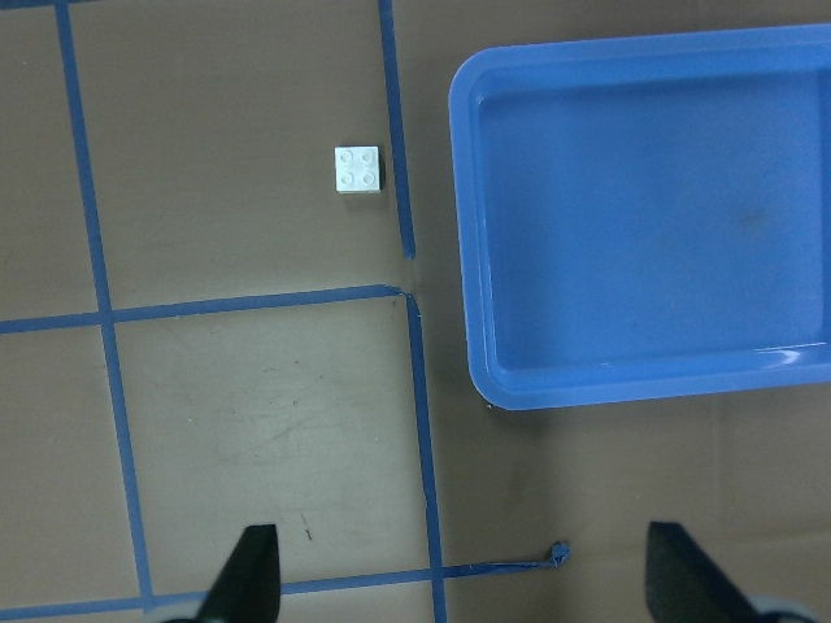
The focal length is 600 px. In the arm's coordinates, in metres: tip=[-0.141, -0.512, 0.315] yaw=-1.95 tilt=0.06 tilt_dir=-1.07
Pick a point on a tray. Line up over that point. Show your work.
Tray: pixel (642, 175)
Going straight down, the gripper lands at: (423, 357)
Error right in the image ≈ 0.172 m
Error up in the image ≈ 0.141 m
Image right, in the arm's axes = (cos(yaw), sin(yaw)) = (cos(-1.95), sin(-1.95)) = (-0.370, -0.929)
Image up, in the arm's axes = (-sin(yaw), cos(yaw)) = (0.929, -0.370)
Move = error right · image right + error up · image up = 0.172 · (-0.370, -0.929) + 0.141 · (0.929, -0.370) = (0.067, -0.212) m
Target = tip + move = (-0.141, -0.512) + (0.067, -0.212) = (-0.074, -0.724) m
Length of the move = √(0.067² + (-0.212)²) = 0.222 m
Lined up before moving (within 0.02 m)? 0.222 ≥ 0.02, so no
